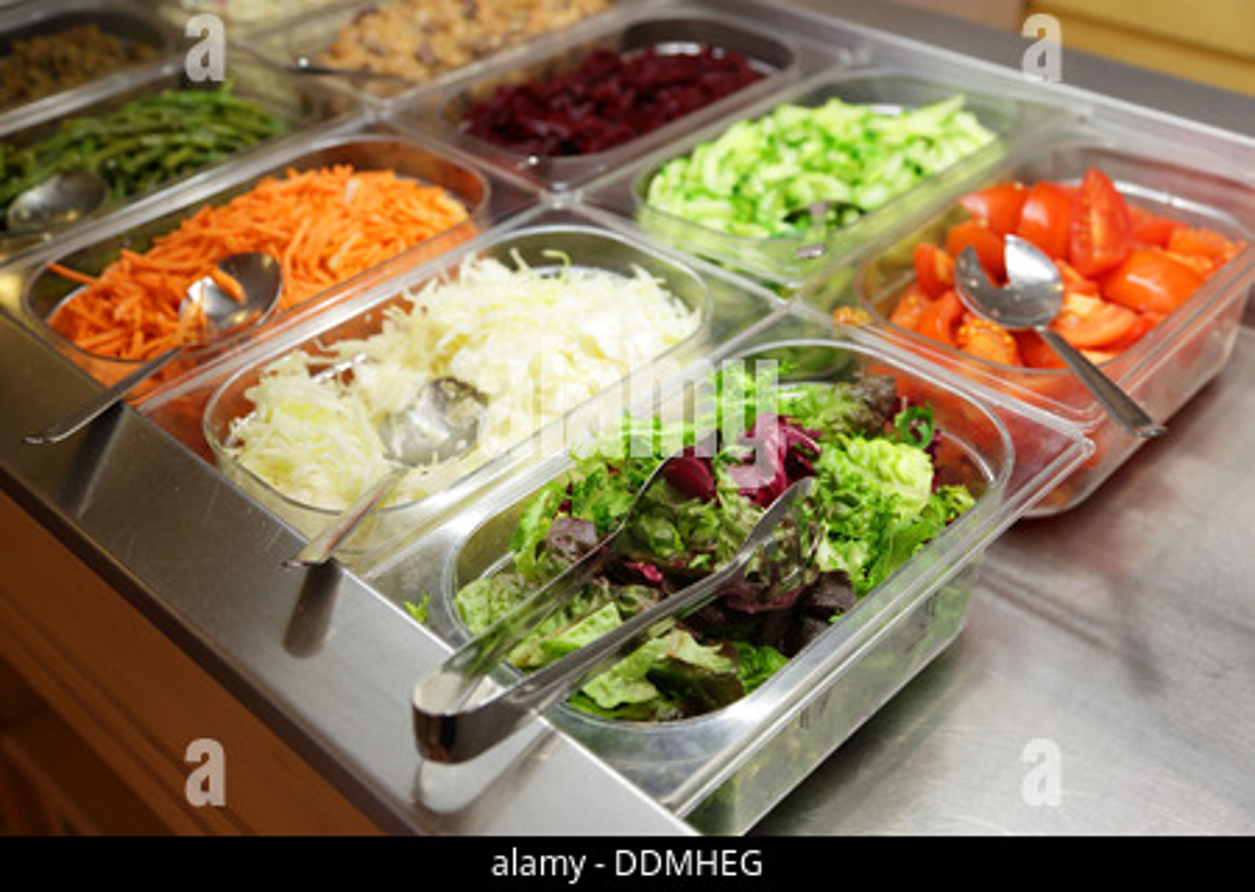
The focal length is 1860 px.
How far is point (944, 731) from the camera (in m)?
0.804
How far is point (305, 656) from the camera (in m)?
0.737
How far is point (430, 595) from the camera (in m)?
0.783
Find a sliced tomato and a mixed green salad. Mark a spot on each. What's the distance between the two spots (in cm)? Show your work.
Sliced tomato: pixel (1100, 227), depth ≈ 99.2 cm
Mixed green salad: pixel (712, 525), depth ≈ 78.3 cm
Offset in the image plane ≈ 26.3 cm
Depth offset = 99.2 − 78.3 = 20.9 cm
Straight-line distance = √(offset in the image plane² + depth offset²) = √(26.3² + 20.9²) = 33.6 cm
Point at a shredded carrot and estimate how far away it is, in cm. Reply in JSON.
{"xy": [255, 221], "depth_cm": 107.0}
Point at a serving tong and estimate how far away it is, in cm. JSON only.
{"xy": [581, 664], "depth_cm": 70.6}
